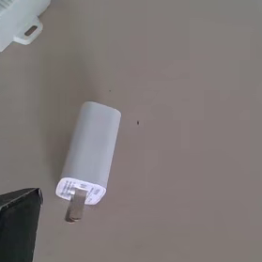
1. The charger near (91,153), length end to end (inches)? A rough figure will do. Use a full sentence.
Lengthwise, the charger near (91,153) comes in at around 3in.
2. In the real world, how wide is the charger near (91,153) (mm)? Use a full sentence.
The charger near (91,153) measures 24mm across.
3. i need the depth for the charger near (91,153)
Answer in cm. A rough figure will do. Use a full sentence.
The estimated depth of the charger near (91,153) from the camera is 20cm.
